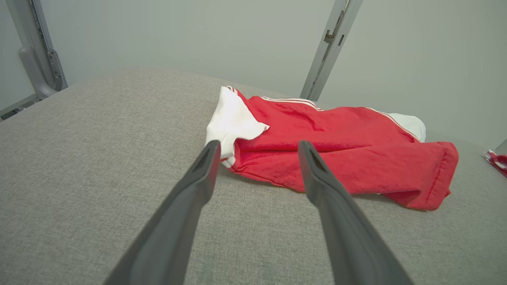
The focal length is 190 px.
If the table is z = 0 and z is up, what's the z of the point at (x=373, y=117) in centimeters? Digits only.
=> 3.2
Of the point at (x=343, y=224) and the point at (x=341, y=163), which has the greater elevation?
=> point at (x=343, y=224)
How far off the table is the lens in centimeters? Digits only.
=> 18.0
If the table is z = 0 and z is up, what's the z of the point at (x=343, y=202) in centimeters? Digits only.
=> 12.5
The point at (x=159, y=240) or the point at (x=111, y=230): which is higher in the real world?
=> point at (x=159, y=240)
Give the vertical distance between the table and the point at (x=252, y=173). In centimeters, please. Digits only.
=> 1.5
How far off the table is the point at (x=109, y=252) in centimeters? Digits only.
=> 0.0
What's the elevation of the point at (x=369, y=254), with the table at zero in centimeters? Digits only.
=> 12.7
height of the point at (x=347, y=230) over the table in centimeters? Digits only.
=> 12.4
